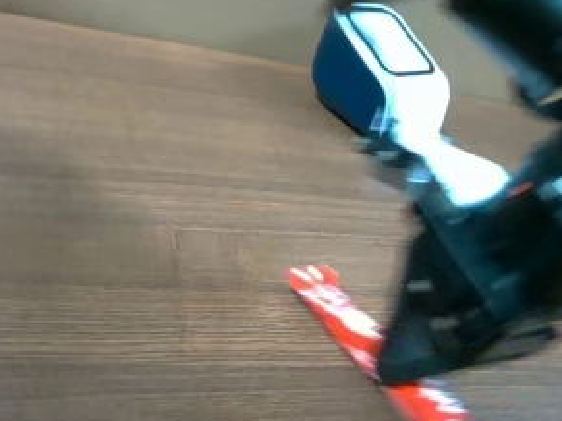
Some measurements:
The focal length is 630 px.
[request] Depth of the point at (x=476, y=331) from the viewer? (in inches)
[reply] Somewhere near 9.2 in.
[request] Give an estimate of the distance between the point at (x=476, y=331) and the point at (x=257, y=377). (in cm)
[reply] Best guess: 12.0 cm.
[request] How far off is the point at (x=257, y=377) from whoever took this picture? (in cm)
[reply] The point at (x=257, y=377) sits about 31.1 cm away.
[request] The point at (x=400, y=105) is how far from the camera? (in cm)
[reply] It's roughly 51.6 cm from the lens.
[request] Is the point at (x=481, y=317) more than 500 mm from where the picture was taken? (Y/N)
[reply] N
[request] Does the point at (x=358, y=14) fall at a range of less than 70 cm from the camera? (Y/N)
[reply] Y
